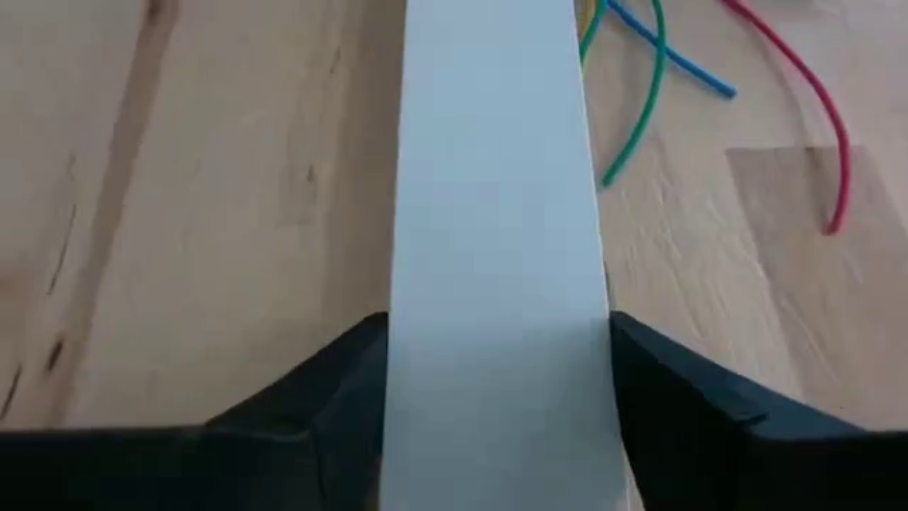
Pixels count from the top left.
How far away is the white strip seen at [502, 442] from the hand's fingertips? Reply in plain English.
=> 2.5 centimetres from the fingertips.
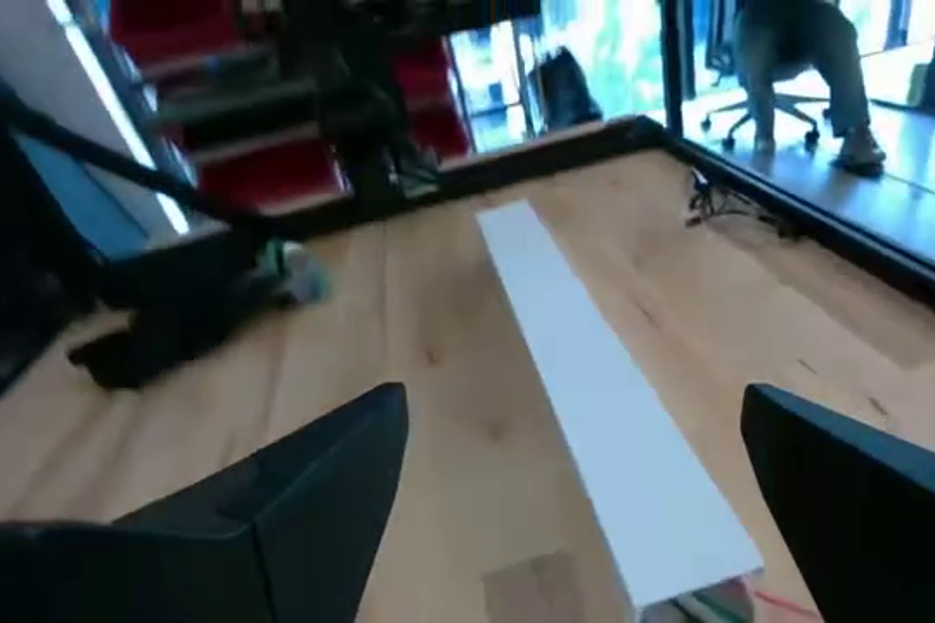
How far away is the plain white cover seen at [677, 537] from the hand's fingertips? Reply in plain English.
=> 13.6 centimetres from the fingertips.
